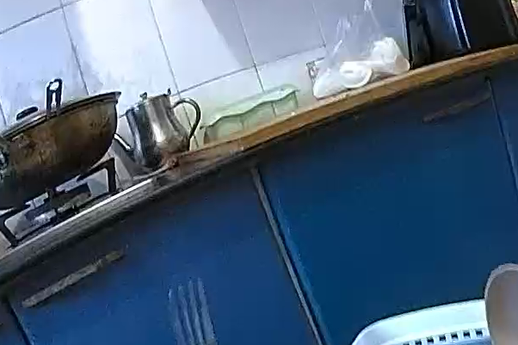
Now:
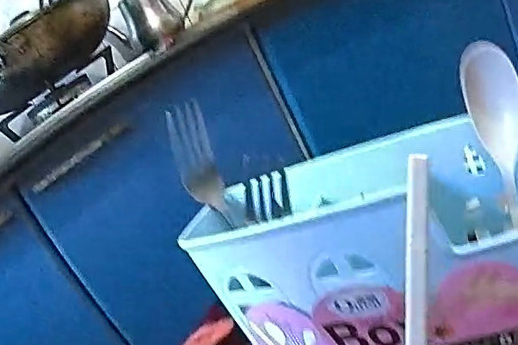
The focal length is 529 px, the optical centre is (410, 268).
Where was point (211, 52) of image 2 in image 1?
[214, 185]
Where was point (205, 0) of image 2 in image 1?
[211, 120]
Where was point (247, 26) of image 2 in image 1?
[252, 163]
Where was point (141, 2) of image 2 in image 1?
[148, 114]
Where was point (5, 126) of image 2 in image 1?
[2, 222]
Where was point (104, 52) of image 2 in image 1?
[107, 163]
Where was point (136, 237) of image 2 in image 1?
out of view
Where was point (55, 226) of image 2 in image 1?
[43, 343]
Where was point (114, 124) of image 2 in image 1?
[111, 250]
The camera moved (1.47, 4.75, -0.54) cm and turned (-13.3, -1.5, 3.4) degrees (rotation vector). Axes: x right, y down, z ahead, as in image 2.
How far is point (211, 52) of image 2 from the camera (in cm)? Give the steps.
Same point in image 1: (214, 185)
Lens distortion: too large to triangulate
Depth ≈ 63.1 cm
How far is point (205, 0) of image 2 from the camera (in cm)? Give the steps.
Same point in image 1: (211, 120)
Lens distortion: too large to triangulate
Depth ≈ 96.3 cm
